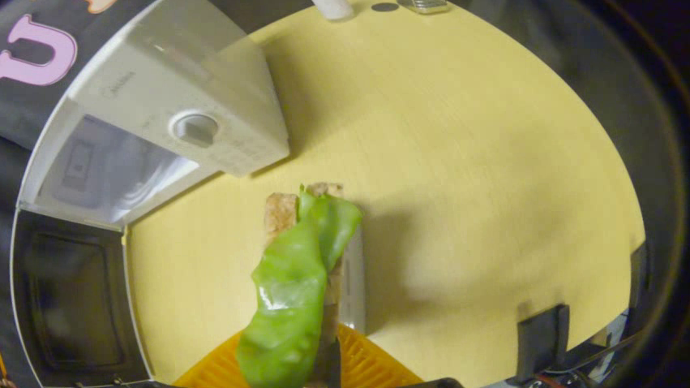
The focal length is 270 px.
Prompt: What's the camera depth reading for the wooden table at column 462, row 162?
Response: It's 10.7 in away.

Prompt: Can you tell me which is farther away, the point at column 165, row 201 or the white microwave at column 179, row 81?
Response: The point at column 165, row 201 sits farther back.

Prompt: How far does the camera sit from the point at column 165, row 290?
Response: It's roughly 12.8 in from the lens.

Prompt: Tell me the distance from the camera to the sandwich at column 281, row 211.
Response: Roughly 5.2 in.

